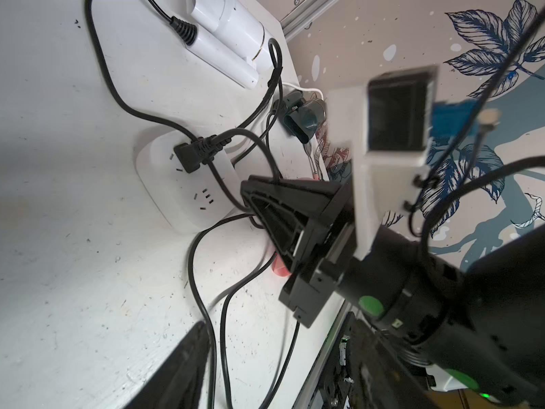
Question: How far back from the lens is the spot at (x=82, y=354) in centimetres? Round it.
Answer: 16

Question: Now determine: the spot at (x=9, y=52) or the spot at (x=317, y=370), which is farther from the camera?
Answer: spot at (x=317, y=370)

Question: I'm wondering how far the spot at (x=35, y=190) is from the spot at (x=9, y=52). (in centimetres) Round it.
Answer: 10

